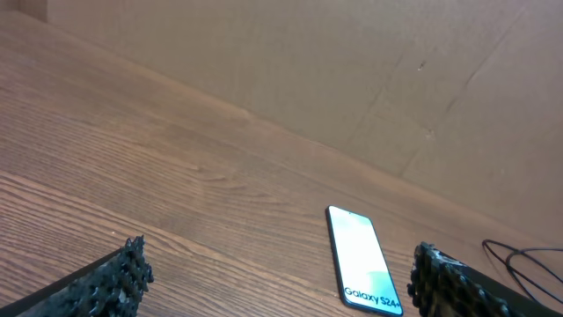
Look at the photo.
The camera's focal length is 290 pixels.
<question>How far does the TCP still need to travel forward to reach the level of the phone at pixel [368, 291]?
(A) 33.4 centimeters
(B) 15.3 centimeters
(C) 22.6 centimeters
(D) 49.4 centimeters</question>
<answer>B</answer>
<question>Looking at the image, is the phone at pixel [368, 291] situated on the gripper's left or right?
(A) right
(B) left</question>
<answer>A</answer>
